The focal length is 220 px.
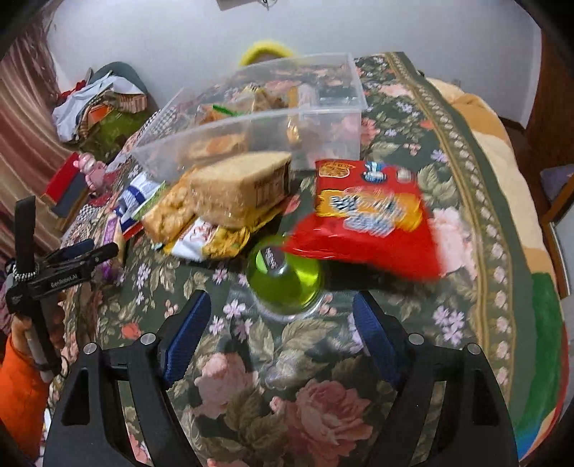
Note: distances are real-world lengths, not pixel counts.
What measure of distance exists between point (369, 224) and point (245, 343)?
0.339 ft

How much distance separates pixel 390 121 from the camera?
21.2 centimetres

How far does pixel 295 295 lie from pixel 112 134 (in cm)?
158.4

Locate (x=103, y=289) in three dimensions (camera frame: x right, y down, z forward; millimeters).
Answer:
(-213, 60, 199)

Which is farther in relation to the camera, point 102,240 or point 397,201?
point 102,240

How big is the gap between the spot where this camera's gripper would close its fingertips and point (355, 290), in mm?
47

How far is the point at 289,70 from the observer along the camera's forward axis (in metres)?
0.229

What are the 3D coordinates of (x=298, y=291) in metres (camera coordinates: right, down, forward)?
(0.010, 0.029, 0.122)

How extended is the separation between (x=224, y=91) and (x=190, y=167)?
0.147 m

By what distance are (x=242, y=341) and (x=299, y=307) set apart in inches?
1.72

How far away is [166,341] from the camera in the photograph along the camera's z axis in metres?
0.068

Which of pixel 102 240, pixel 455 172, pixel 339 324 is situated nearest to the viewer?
pixel 339 324

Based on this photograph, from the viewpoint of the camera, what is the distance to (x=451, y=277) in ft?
0.373

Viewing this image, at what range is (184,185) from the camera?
16.8 cm

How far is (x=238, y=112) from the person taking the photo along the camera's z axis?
0.674ft

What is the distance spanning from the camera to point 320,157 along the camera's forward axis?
18.5cm

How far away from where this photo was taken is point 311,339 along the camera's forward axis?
0.123m

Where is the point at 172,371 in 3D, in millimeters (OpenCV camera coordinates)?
(-37, 46, 61)

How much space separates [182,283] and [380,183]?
0.168 metres

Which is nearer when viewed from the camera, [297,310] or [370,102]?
[297,310]

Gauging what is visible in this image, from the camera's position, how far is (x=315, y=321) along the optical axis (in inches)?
5.06

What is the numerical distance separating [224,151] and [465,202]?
22.0cm

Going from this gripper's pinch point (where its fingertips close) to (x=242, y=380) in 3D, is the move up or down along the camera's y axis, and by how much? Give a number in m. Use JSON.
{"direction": "down", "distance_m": 0.050}

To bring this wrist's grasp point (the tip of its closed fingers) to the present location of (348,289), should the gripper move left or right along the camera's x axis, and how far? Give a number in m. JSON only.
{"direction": "right", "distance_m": 0.042}

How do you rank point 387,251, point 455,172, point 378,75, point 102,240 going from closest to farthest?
1. point 387,251
2. point 455,172
3. point 102,240
4. point 378,75

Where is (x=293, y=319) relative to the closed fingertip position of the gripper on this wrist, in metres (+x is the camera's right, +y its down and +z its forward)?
(0.007, 0.014, 0.003)

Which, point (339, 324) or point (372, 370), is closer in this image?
point (372, 370)
